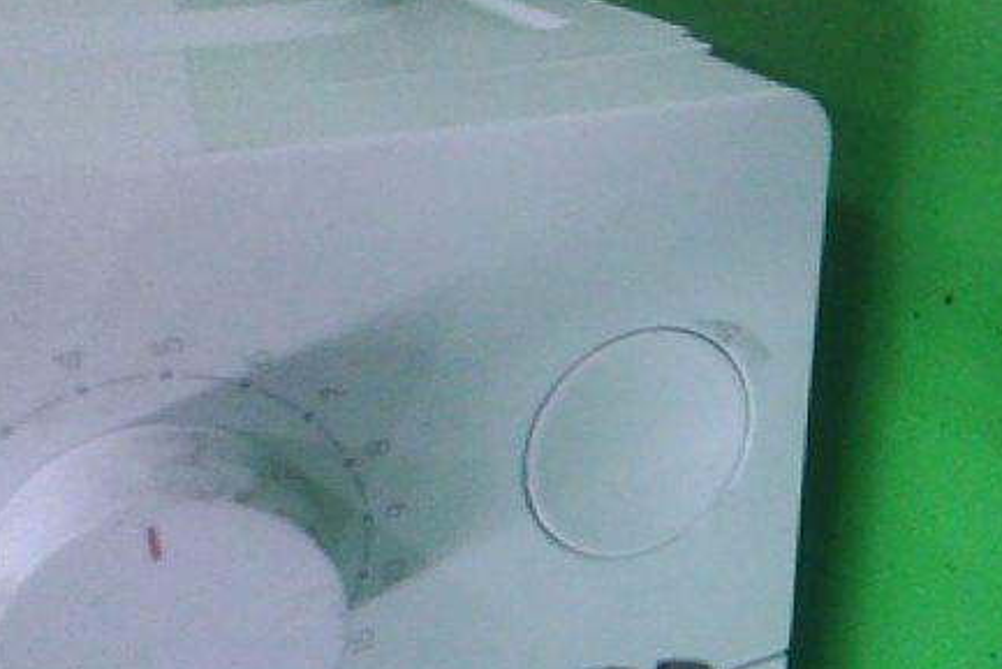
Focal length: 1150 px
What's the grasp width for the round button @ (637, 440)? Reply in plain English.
The round button @ (637, 440) is roughly 3.3 centimeters across.
